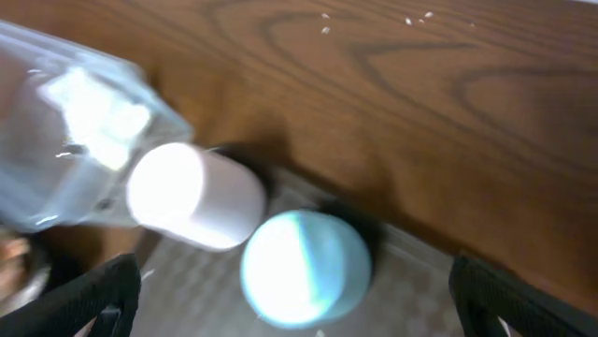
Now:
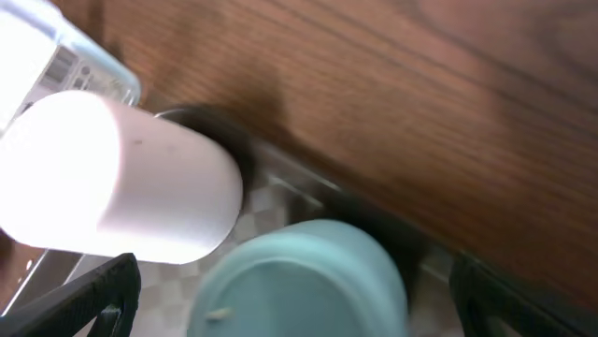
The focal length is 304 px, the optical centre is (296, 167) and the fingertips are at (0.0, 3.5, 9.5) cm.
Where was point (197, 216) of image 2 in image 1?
[239, 214]
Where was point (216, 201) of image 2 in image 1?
[247, 205]
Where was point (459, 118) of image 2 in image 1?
[405, 147]
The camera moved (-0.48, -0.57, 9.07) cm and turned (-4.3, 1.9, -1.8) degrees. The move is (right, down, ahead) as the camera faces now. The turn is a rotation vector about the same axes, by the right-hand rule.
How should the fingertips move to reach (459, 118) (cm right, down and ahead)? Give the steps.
Match in image 1: (405, 147)
Lens distortion: small
Corrected for the turn = (405, 147) rotated by (4.3, -1.9, 1.8) degrees = (395, 128)
Parallax in x = 395 - 459 = -64 px
Pixels from centre = 395 - 296 = 99 px
Depth = (focal length × move right - pixels from centre × move ahead) / parallax = (304 × (-0.48) - 99 × 9.07) / (-64) = (-145.92 - 897.93) / (-64) = -1043.85 / (-64) = 16.3 cm
Right of the camera = (x - centre x) × depth / focal length = (459 - 296) × 16.3 / 304 = 8.7 cm
Down from the camera = (y - centre y) × depth / focal length = (118 - 167) × 16.3 / 304 = -2.6 cm
From the fingertips = (right, down, depth) - fingertips = (8.7, -2.6, 16.3) - (0.0, 3.5, 9.5) = (8.7, -6.1, 6.8) cm
Between the fingers? no
